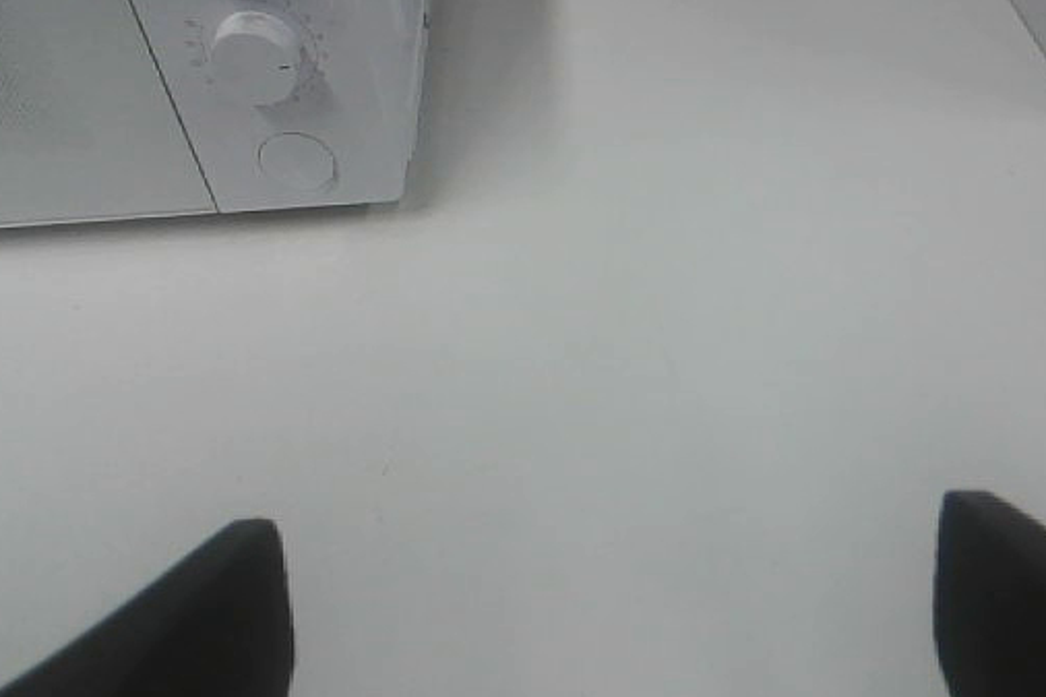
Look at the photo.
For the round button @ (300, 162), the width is 4 cm.
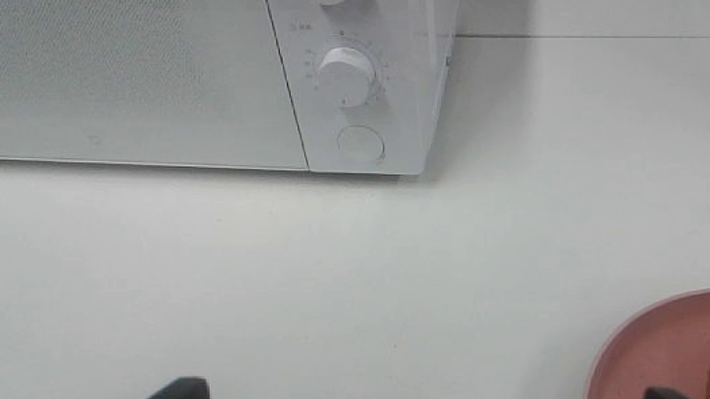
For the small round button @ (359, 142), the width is 3 cm.
